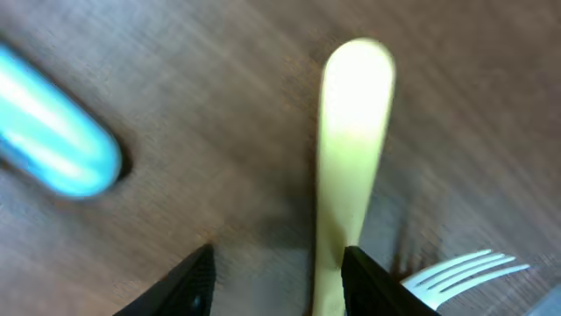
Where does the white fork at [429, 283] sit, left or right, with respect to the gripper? Right
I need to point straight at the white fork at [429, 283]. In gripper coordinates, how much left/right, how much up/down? Right: 0.064 m, then down: 0.028 m
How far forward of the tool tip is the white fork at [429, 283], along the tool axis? 0.013 m
